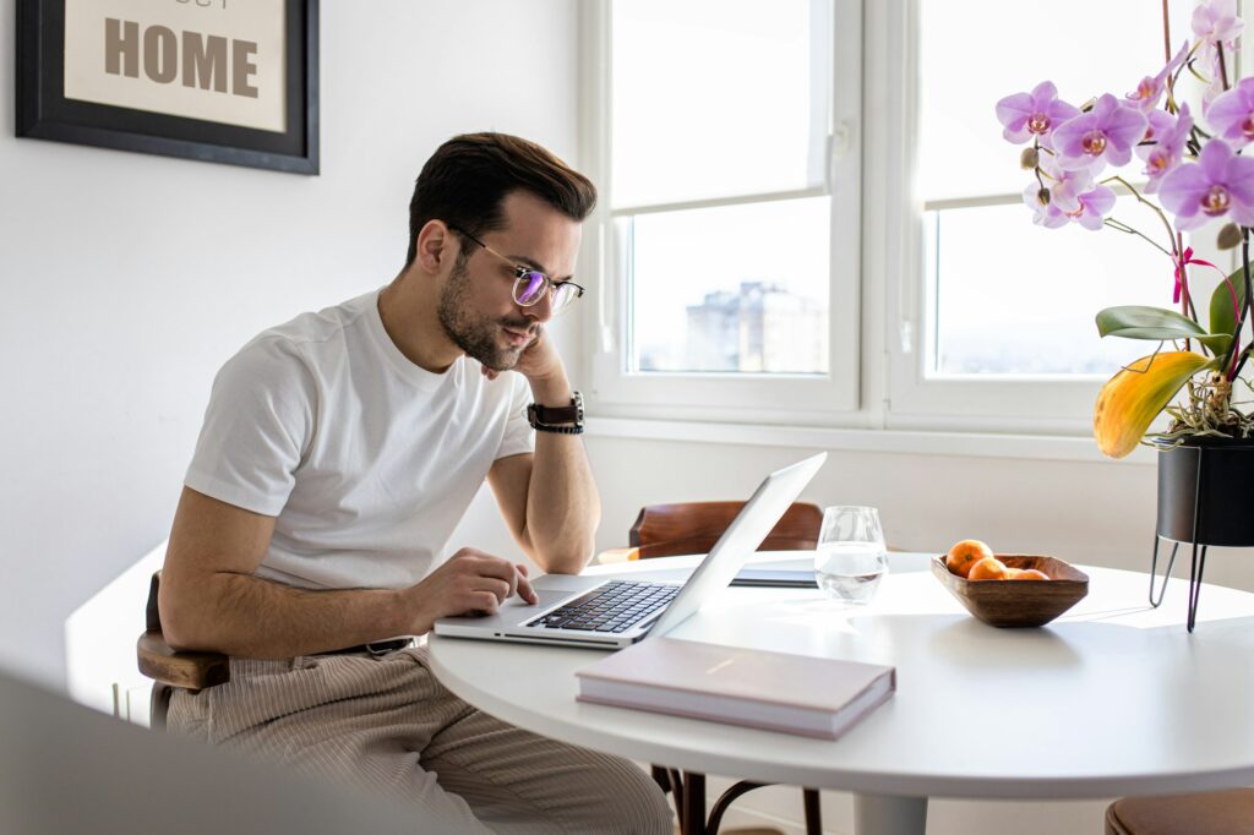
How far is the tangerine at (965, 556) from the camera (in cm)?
141.8
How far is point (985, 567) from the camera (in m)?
1.334
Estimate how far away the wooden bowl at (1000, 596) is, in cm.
131.0
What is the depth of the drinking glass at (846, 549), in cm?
143.7
